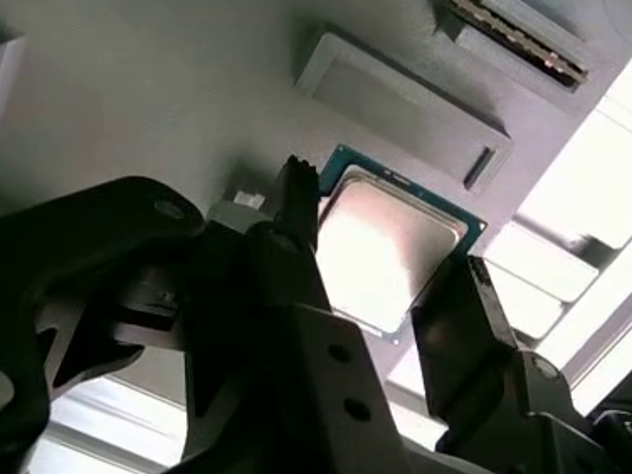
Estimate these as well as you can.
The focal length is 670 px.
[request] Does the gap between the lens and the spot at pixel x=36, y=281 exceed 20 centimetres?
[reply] Nope.
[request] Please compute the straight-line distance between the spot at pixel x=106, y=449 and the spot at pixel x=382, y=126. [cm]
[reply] roughly 16.8 centimetres
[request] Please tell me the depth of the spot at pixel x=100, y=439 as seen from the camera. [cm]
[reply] 25.2 centimetres or so.
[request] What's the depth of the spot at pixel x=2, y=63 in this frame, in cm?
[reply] Roughly 17.7 centimetres.
